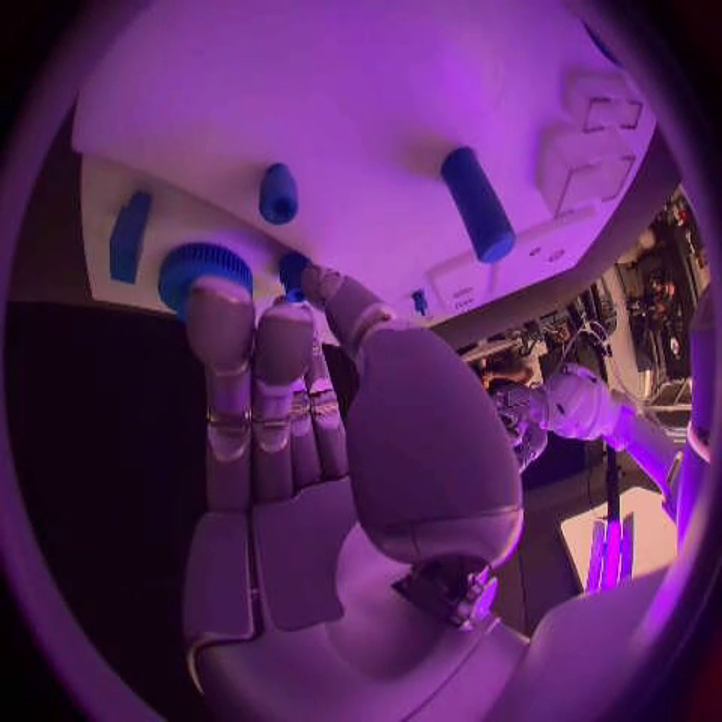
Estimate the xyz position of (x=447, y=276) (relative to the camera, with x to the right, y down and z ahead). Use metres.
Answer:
(0.081, -0.060, 0.162)

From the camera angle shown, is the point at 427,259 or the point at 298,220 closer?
the point at 298,220

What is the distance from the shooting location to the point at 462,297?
214 millimetres

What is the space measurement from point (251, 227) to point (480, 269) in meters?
0.188

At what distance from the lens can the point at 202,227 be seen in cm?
7.4

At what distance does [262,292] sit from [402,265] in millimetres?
106

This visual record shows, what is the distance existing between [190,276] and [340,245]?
0.086m

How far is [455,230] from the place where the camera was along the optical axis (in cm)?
10.8

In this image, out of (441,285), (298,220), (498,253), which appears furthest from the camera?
(441,285)

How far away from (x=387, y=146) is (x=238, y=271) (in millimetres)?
94

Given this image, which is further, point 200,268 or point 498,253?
point 200,268

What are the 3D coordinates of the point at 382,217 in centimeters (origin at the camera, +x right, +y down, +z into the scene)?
(1.3, -5.8, 9.2)

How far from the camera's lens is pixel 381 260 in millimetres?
133

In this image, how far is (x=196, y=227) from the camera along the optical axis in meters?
0.073

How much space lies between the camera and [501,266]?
0.532 feet

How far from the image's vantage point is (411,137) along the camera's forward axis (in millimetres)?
53

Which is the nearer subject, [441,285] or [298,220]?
[298,220]

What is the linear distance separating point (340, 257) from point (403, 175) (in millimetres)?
58

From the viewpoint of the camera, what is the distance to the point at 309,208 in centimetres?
7.7

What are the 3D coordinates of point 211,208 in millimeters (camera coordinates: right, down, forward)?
(-66, -56, 68)

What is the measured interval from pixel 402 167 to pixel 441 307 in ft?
0.691

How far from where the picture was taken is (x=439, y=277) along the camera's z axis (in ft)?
0.539

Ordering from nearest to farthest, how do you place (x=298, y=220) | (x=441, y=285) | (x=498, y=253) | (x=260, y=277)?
1. (x=498, y=253)
2. (x=298, y=220)
3. (x=260, y=277)
4. (x=441, y=285)
